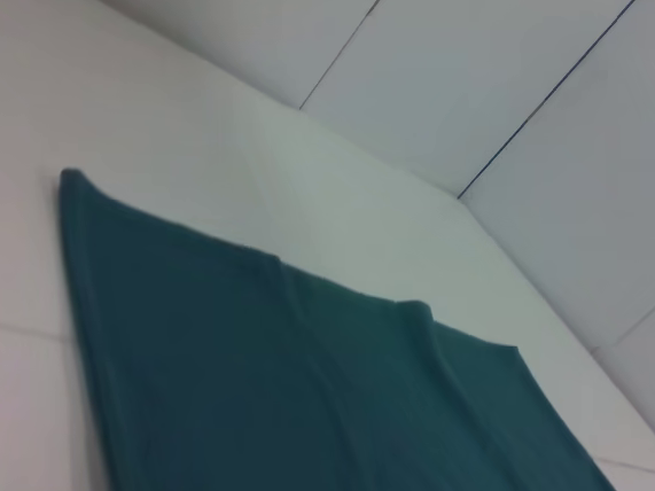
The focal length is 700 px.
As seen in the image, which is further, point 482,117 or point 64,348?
point 482,117

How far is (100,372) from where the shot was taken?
352 millimetres

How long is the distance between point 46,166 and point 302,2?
1.813ft

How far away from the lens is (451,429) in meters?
0.552

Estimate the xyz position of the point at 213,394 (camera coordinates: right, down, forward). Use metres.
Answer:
(-0.065, 0.085, 0.397)

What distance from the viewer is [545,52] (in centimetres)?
114.2

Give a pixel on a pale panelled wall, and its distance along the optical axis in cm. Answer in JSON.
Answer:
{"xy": [508, 71], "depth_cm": 113.7}

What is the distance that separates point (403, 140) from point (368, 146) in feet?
0.203

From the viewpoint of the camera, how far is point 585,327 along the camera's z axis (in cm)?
104.5

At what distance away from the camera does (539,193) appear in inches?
45.97

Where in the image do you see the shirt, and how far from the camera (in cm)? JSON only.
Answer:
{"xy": [302, 415], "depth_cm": 43.6}

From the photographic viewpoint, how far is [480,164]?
1.249 m

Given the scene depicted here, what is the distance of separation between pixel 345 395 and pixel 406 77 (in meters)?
0.691

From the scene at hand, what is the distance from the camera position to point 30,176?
0.451 m

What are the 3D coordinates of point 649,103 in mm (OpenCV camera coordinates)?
(484, -213, 1075)

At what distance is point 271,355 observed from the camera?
18.44 inches

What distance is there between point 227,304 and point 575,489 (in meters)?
0.352

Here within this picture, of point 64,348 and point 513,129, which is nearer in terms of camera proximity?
point 64,348

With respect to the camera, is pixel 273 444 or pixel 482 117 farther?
pixel 482 117
